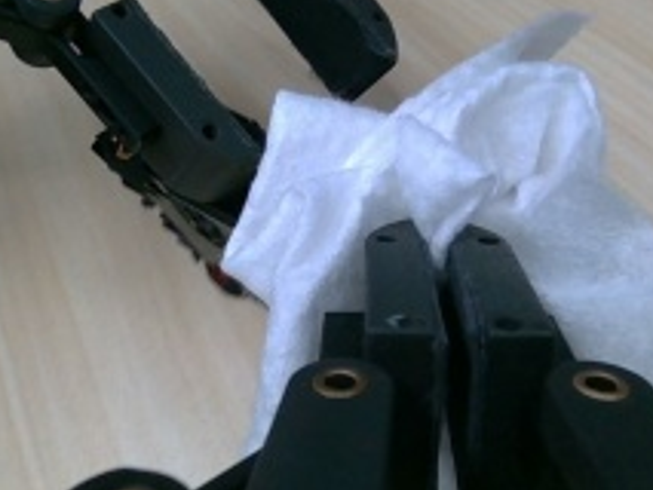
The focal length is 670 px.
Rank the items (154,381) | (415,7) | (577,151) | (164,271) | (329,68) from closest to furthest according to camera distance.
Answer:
(577,151)
(329,68)
(154,381)
(164,271)
(415,7)

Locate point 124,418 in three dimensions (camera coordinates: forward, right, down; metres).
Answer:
(0.194, -0.057, 0.049)

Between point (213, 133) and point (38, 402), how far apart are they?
0.121 m

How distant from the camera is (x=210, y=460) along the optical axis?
18.0cm

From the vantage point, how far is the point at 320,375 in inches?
2.79

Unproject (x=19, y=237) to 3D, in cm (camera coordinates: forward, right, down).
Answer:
(25.2, -11.3, -0.3)

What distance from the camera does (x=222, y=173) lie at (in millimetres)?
131

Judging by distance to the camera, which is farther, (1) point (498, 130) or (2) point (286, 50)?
(2) point (286, 50)

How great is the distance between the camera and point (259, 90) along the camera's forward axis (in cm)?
27.1

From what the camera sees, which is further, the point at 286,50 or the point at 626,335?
the point at 286,50

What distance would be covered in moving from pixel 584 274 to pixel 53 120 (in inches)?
9.81

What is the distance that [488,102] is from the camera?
0.127 m

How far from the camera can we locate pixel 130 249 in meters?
0.234

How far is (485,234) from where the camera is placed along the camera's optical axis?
0.335 ft

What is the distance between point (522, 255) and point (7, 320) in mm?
181

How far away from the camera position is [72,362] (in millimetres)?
211

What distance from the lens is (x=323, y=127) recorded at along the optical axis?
12.8cm

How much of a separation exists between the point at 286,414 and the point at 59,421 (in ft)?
0.513

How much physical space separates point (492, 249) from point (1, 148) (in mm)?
257

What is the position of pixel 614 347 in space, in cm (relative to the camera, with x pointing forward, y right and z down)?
(10.1, 4.5, 1.6)

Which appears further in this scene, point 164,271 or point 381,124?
point 164,271

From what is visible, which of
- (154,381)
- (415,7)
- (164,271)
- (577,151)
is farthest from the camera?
(415,7)
